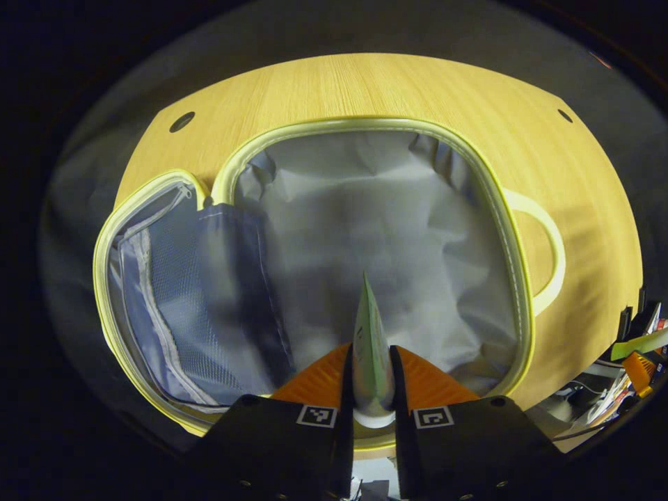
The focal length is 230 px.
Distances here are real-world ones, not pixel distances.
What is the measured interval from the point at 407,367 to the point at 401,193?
17.8 centimetres

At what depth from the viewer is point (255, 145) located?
0.182 m

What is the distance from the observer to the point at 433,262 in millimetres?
197

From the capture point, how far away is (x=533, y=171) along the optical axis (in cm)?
21.3

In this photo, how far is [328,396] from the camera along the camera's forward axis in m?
0.080

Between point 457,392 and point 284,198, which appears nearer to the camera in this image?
point 457,392

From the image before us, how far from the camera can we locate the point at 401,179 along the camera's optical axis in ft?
0.685

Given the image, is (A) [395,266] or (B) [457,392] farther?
(A) [395,266]

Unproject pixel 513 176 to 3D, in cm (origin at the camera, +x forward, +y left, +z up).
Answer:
(21.5, -23.9, 12.1)

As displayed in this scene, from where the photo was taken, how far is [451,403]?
6.2 cm

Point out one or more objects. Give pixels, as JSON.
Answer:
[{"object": "carry handle", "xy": [559, 259]}, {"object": "pale green tube", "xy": [369, 341]}]

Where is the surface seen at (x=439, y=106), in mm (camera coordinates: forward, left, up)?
(232, -139, 243)

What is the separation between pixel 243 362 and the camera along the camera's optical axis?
14.5 centimetres

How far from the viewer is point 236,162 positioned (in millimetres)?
182

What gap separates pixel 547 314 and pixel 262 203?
37.5 cm

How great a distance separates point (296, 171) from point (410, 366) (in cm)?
21.4

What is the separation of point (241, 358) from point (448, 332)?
0.189 m
